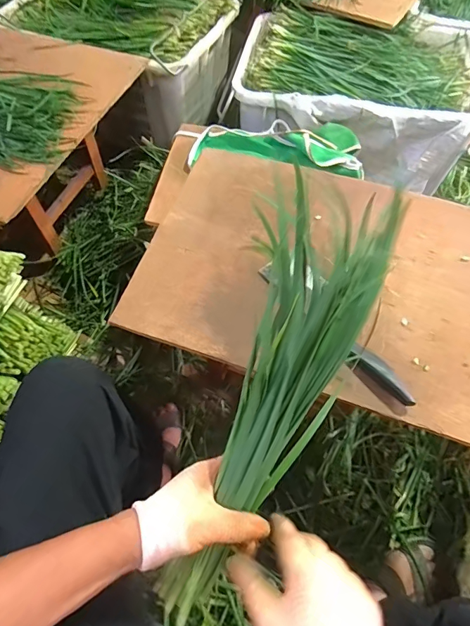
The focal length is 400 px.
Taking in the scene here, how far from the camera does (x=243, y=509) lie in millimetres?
392

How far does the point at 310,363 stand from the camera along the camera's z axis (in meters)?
0.388

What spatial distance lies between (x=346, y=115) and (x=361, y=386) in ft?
2.498

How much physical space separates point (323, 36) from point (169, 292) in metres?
0.970

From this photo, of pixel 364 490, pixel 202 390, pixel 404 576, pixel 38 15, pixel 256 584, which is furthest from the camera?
pixel 38 15

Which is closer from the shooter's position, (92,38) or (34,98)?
(34,98)

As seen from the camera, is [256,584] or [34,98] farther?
[34,98]

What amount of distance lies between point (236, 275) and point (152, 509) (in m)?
0.388

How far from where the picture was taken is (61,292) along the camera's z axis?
1.103m

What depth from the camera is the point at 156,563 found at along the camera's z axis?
0.368 metres

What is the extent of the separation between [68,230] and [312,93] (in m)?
0.797

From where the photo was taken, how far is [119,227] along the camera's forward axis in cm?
105.7

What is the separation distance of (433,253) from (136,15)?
3.670 ft

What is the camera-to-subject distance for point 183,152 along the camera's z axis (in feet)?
3.298

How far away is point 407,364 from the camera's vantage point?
588 millimetres

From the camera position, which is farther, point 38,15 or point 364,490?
point 38,15

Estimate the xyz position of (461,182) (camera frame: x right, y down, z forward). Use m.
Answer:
(0.740, -0.430, 1.328)

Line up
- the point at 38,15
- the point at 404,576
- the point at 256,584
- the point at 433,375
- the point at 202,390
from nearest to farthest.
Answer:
the point at 256,584, the point at 433,375, the point at 404,576, the point at 202,390, the point at 38,15

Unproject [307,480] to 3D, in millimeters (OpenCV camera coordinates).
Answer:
(148, 346, 841)

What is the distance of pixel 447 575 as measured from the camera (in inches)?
31.89

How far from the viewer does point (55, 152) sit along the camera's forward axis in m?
0.808

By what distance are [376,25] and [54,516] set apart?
4.654 feet

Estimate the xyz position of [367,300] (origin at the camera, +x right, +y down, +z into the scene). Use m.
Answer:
(0.123, -0.012, 0.379)
